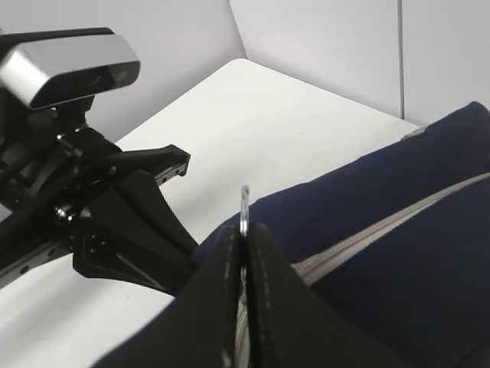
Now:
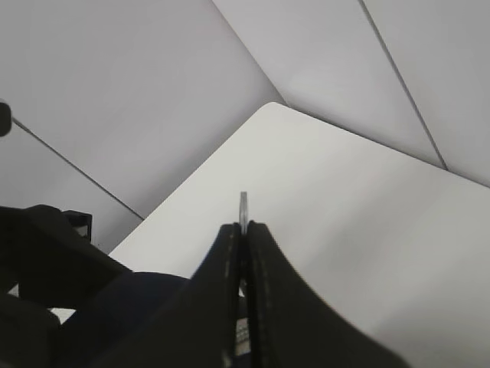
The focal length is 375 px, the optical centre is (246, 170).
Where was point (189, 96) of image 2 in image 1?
[171, 35]
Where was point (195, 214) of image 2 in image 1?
[175, 145]
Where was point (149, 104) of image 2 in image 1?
[134, 34]
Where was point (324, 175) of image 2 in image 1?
[308, 120]
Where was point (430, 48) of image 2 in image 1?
[441, 31]
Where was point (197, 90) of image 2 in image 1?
[179, 31]
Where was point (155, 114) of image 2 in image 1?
[136, 45]
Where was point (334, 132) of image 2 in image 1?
[312, 90]
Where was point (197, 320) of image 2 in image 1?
on the gripper
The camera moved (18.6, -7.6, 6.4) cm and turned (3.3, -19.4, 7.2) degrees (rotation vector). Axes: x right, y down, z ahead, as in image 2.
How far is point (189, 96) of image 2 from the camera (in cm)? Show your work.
In image 1: (171, 35)
Lens distortion: small
With the camera's turn undone = (171, 35) rotated by (-3.3, 19.4, -7.2) degrees = (285, 63)
Disparity in x = 285 - 189 = 96 px
Pixels from centre = 285 - 246 = 39 px
Depth = (focal length * move right - pixels from centre * move ahead) / disparity = (375 * 18.6 - 39 * 6.4) / 96 = (6975 - 249.6) / 96 = 6725.4 / 96 = 70.1 cm
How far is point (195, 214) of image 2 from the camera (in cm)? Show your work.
In image 1: (175, 145)
Lens distortion: small
With the camera's turn undone = (175, 145) rotated by (-3.3, 19.4, -7.2) degrees = (302, 168)
Disparity in x = 302 - 195 = 107 px
Pixels from centre = 302 - 246 = 56 px
Depth = (focal length * move right - pixels from centre * move ahead) / disparity = (375 * 18.6 - 56 * 6.4) / 107 = (6975 - 358.4) / 107 = 6616.6 / 107 = 61.8 cm
